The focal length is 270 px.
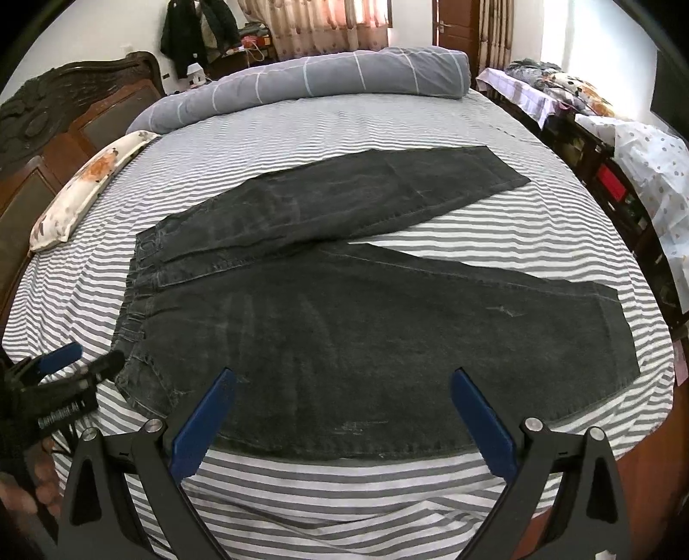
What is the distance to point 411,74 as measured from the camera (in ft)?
2.30

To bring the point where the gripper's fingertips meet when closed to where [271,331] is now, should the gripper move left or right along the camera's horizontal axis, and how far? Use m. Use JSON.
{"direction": "left", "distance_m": 0.079}

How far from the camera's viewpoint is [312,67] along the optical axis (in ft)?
2.37

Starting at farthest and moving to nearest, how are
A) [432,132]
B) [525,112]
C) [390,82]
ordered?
1. [525,112]
2. [390,82]
3. [432,132]

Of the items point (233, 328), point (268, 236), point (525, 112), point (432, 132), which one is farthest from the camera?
point (525, 112)

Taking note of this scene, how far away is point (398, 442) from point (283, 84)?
3.616ft

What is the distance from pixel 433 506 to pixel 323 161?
21.85 inches

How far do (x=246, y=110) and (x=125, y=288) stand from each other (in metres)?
0.83

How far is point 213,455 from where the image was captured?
22.7 centimetres

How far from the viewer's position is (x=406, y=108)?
0.67 meters

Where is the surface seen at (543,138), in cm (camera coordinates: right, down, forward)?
(167.3, -126.8, 143.7)

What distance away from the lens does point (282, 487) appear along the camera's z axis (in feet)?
0.69

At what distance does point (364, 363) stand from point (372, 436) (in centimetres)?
7.6

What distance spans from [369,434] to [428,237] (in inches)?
10.16

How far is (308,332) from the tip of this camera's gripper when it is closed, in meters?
0.16

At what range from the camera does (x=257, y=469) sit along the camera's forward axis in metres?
0.22

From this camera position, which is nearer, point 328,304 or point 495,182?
point 328,304

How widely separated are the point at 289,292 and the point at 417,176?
0.31 m

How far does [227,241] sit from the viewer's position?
0.36m

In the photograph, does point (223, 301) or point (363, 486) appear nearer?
point (363, 486)

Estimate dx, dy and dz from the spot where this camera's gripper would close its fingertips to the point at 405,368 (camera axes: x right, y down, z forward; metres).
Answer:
(0.064, 0.042, 0.130)

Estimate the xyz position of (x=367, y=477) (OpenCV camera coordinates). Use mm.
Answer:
(25, 181, 213)

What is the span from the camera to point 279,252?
339mm

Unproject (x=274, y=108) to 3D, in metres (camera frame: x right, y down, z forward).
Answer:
(-0.238, -0.646, 0.752)

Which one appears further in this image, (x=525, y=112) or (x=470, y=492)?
(x=525, y=112)

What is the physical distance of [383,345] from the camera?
272mm

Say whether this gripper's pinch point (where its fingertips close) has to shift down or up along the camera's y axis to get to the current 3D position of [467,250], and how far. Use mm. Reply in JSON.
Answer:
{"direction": "up", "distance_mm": 92}
